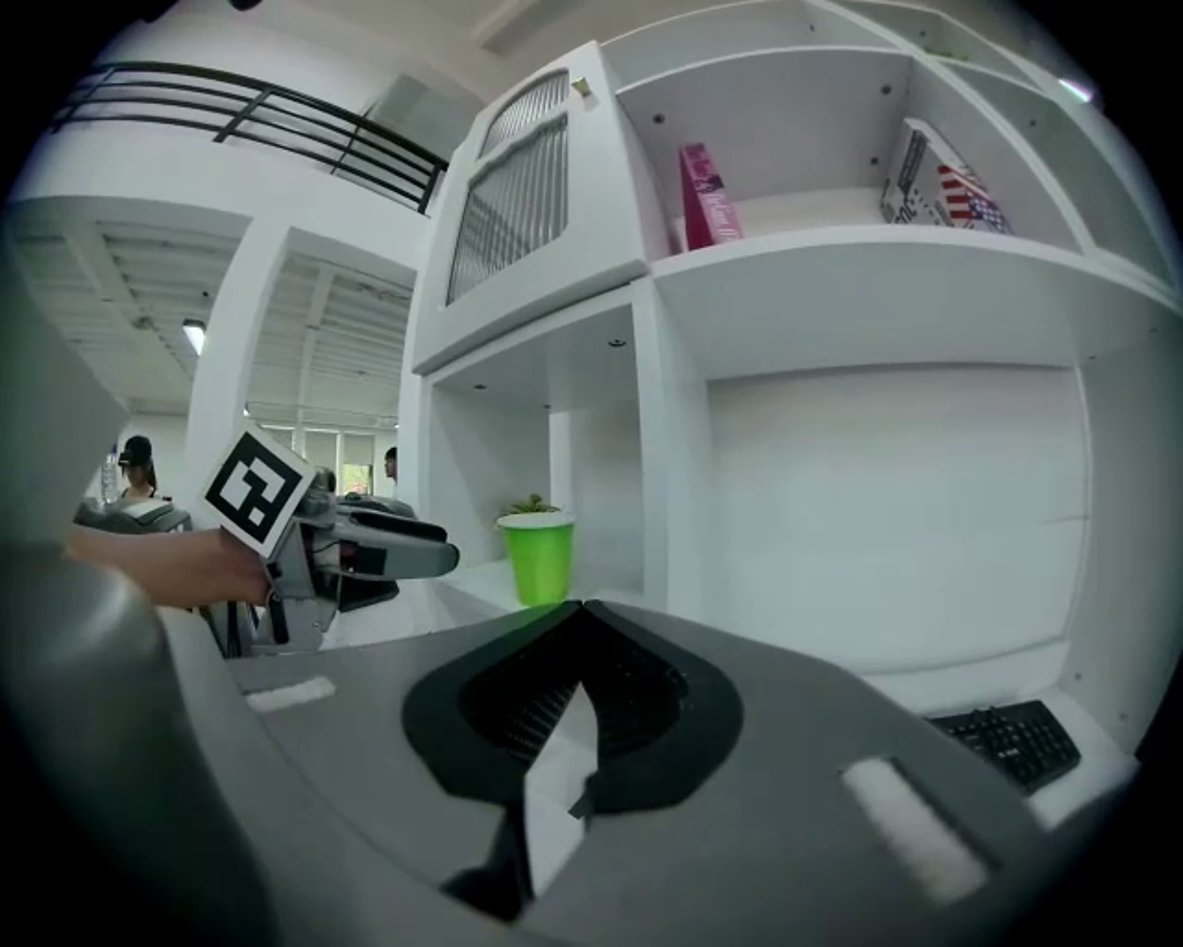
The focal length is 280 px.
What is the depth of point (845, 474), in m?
0.291
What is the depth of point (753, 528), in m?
0.361
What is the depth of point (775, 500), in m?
0.345
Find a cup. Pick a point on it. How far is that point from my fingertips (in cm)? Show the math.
Where the fingertips would meet: at (571, 597), depth ≈ 10.7 cm
Cup: at (540, 557), depth ≈ 22.6 cm
Forward = object depth - fingertip depth = 22.6 - 10.7 = 11.9 cm
Right of the fingertips ≈ -3.3 cm
Down from the fingertips ≈ 2.4 cm
Total distance = √(forward² + right² + down²) = √(11.9² + (-3.3)² + 2.4²) = 12.6 cm
